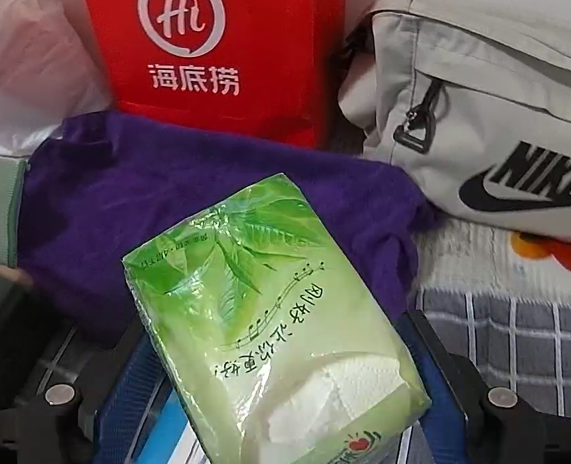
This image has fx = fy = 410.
What's the z-distance of the grey pouch @ (539,130) from the camera?
Answer: 10.4 inches.
the depth at the surface at (448,126)?
Answer: 11.7 inches.
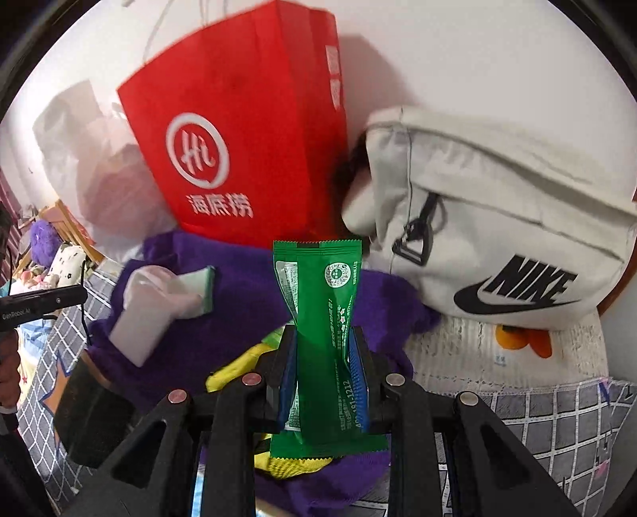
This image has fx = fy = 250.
What's the z-distance of the red bag @ (238,139) from the camera?
Answer: 6.9 inches.
the depth at the green sachet @ (322,318)?
Answer: 4.6 inches.
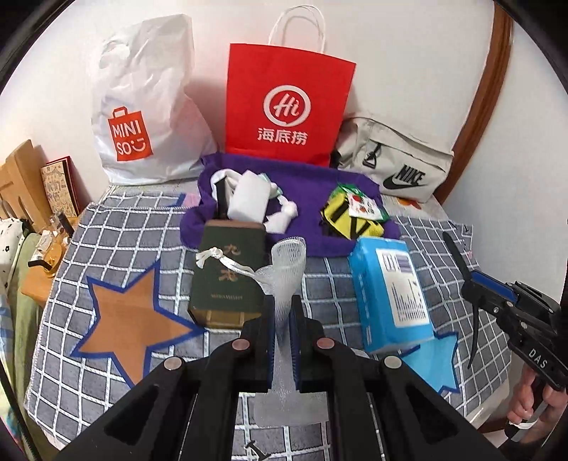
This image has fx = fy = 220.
What's the z-distance of the red bag @ (287,106) from the camera?
Answer: 13.4 inches.
the depth at the dark green tin @ (227,272)?
Answer: 8.7 inches.
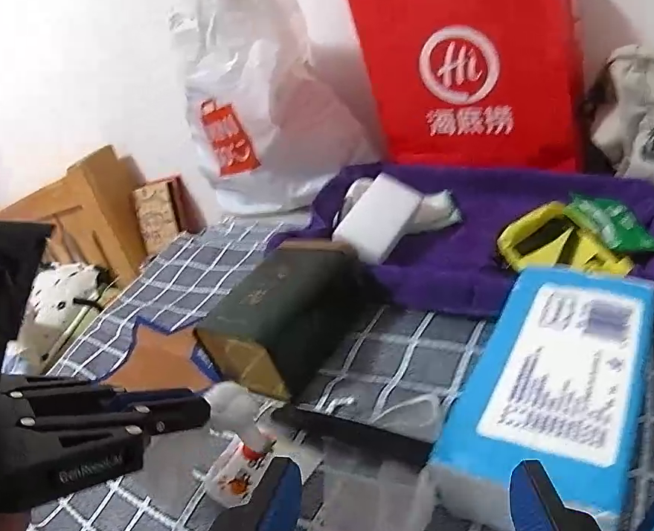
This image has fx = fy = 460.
What's the z-distance of the surface at (579,452) from the camera?
Answer: 6.2 inches.
the depth at the surface at (71,248)?
Answer: 51.1 inches.
